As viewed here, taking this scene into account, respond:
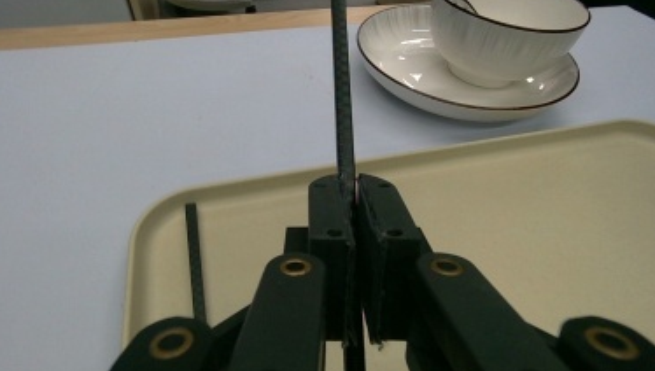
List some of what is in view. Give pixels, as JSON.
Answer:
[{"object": "chopstick", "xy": [342, 81]}]

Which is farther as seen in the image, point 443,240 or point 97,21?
point 97,21

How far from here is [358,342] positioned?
8.2 centimetres

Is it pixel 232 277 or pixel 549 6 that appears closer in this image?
pixel 232 277

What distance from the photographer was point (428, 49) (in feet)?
1.191

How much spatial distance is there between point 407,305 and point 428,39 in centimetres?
34.6

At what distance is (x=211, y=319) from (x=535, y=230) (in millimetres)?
188

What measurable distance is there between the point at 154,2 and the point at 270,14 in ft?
4.800

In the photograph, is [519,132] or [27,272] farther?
[519,132]

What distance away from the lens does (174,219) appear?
211mm

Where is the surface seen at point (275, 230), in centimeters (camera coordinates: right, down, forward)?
(-2.9, 2.5, 21.3)

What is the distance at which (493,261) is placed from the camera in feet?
0.691

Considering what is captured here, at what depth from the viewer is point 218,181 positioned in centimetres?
24.0

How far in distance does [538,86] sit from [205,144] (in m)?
0.267

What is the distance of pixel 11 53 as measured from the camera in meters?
0.331

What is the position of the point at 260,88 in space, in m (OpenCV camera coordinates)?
(-0.057, -0.082, 0.317)

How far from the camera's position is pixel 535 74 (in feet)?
0.962

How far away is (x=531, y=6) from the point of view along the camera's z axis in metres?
0.332
